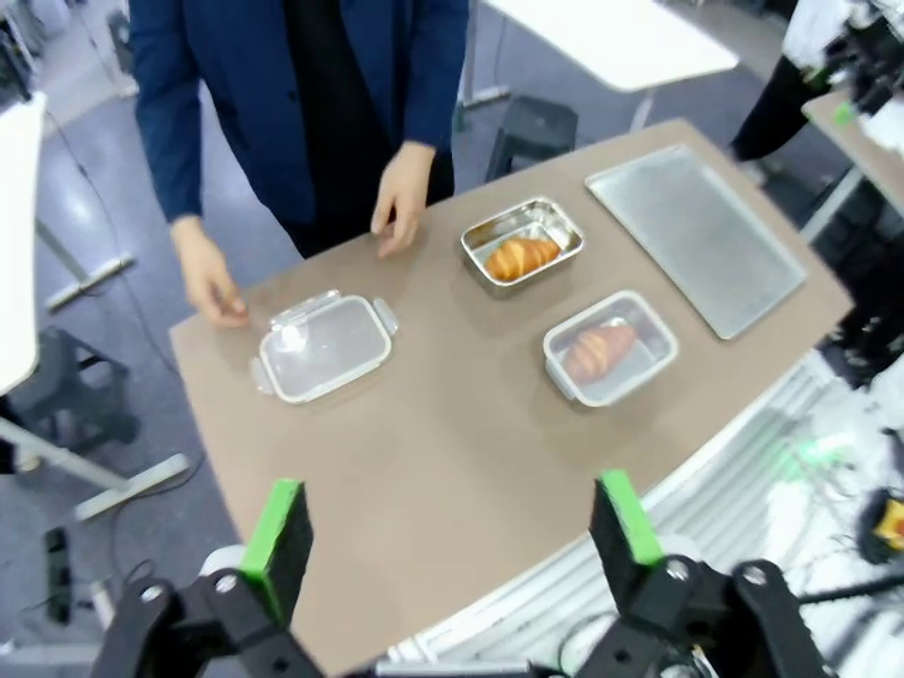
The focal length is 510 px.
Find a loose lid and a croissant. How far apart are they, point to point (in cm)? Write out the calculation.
Loose lid: at (322, 346), depth ~ 76.0 cm
Croissant: at (520, 256), depth ~ 79.9 cm
Offset in the image plane ~ 33.6 cm
Depth offset = 79.9 - 76.0 = 3.9 cm
Distance = sqrt(offset in the image plane**2 + depth offset**2) = sqrt(33.6**2 + 3.9**2) = 33.8 cm
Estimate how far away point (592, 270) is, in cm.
85.2
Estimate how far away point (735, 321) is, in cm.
81.1
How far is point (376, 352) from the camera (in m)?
0.76
